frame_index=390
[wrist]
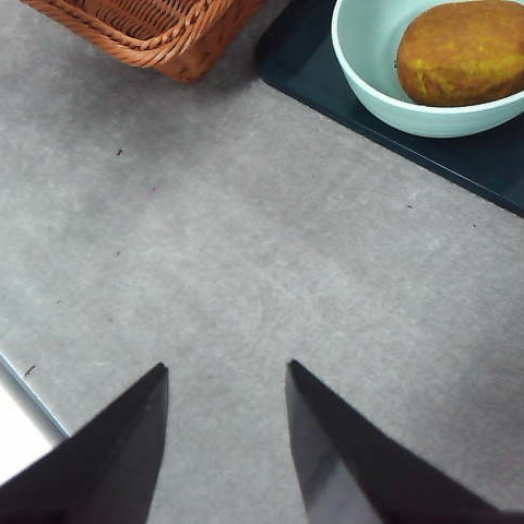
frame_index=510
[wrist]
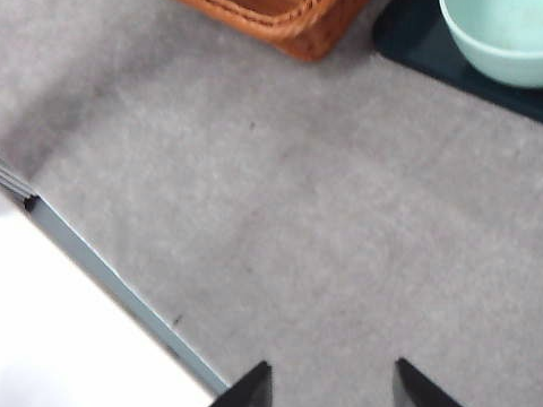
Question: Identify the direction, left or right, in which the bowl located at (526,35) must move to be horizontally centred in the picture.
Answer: left

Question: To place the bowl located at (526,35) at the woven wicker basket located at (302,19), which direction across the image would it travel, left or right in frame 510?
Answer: left

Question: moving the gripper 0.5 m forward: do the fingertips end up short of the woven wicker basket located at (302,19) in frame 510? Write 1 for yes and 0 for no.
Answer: 0

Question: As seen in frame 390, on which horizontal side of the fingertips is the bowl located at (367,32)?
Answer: right

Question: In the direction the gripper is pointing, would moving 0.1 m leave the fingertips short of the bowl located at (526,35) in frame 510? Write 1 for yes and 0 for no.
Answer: 1

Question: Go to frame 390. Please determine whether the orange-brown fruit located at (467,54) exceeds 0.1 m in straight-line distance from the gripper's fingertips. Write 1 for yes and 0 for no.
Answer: 1

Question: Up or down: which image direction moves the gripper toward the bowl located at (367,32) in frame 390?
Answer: up

